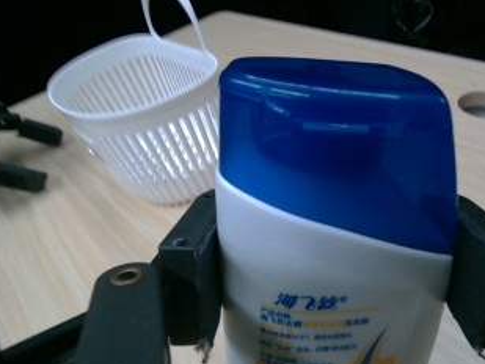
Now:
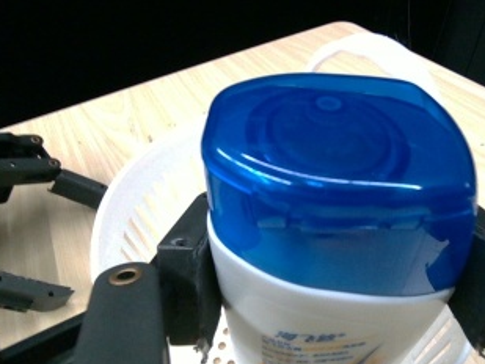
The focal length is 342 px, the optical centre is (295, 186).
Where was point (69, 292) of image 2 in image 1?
[46, 175]
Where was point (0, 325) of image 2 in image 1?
[4, 209]
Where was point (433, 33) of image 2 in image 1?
[327, 22]
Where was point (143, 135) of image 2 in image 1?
hidden
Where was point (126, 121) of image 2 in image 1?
hidden
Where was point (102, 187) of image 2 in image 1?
[54, 128]
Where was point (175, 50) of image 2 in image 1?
hidden
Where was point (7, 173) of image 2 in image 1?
out of view
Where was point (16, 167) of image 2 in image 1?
out of view
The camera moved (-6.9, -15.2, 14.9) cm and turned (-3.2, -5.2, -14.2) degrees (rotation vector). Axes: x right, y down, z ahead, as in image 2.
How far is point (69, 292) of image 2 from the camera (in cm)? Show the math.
In image 1: (46, 175)
Lens distortion: small
Without the rotation = (46, 175) rotated by (3.2, 5.2, 14.2) degrees = (101, 103)
Shift in y = 103 - 292 = -189 px
Pixels from centre = 103 - 186 = -83 px
Depth = (focal length · move down - pixels from centre · move ahead) / shift = (342 · (-15.2) - (-83) · 14.9) / (-189) = (-5198.4 - (-1236.7)) / (-189) = -3961.7 / (-189) = 21.0 cm
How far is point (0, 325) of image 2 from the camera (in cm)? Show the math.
In image 1: (4, 209)
Lens distortion: small
Without the rotation = (4, 209) rotated by (3.2, 5.2, 14.2) degrees = (58, 125)
Shift in y = 125 - 325 = -200 px
Pixels from centre = 125 - 186 = -61 px
Depth = (focal length · move down - pixels from centre · move ahead) / shift = (342 · (-15.2) - (-61) · 14.9) / (-200) = (-5198.4 - (-908.9)) / (-200) = -4289.5 / (-200) = 21.4 cm
